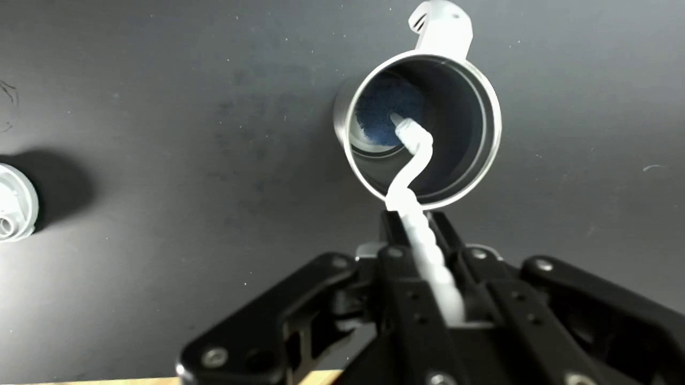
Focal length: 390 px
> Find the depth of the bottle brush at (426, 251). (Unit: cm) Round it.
I'd say 14 cm.
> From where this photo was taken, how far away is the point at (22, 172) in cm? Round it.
Approximately 44 cm.
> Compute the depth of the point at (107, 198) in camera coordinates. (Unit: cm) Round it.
Around 45 cm.
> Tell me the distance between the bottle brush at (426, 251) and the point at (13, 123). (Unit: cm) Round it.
Estimated: 49 cm.
